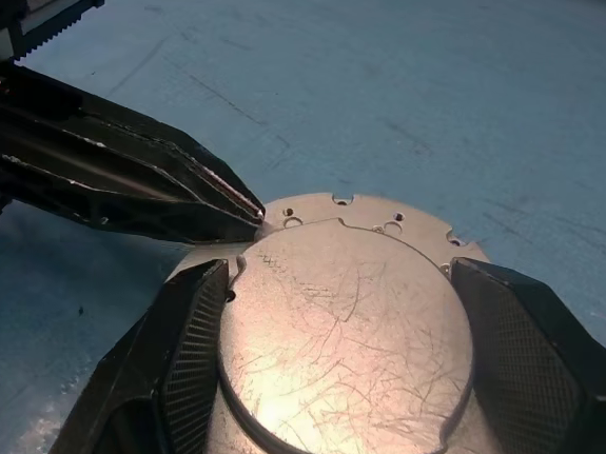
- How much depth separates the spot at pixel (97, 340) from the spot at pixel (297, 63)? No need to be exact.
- Approx. 11 cm.
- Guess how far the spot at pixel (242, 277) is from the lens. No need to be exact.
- Approx. 10 cm.
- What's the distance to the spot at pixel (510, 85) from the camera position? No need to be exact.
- Approx. 25 cm.
